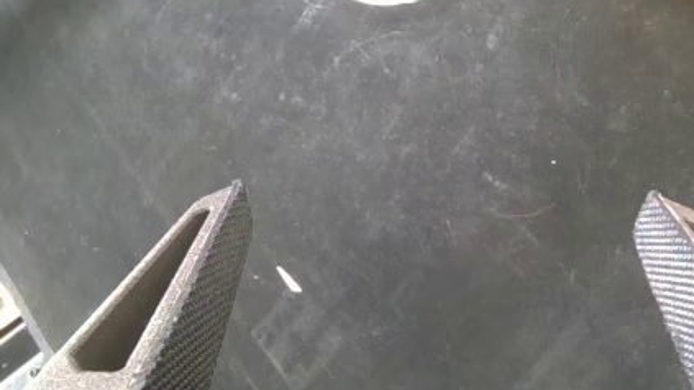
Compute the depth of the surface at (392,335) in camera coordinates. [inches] 11.1 in
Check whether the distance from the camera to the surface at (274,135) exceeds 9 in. yes
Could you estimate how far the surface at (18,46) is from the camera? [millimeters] 500 mm
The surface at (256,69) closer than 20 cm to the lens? no
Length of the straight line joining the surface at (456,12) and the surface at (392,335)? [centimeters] 18.0 cm
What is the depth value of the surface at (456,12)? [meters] 0.294 m
